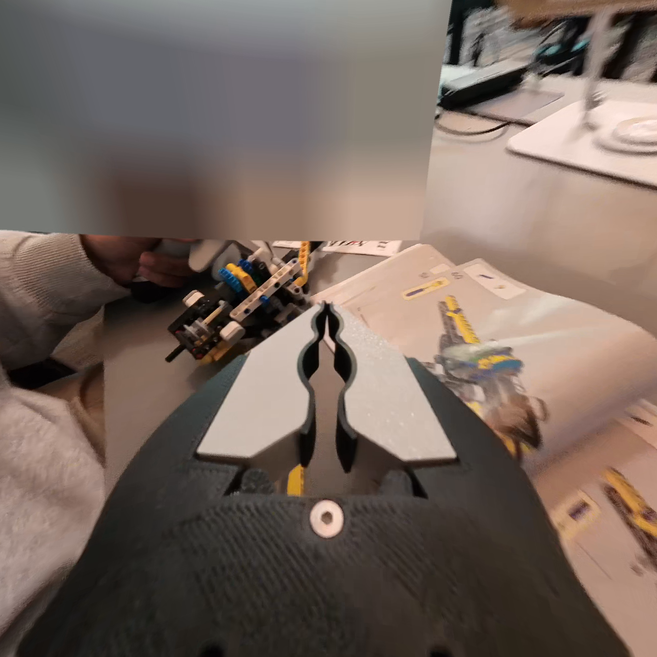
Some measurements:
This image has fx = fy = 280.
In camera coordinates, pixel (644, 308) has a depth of 19 centimetres.
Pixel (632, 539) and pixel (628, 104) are 50 centimetres apart.
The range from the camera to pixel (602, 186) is 28 centimetres.
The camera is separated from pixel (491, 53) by 267 centimetres.
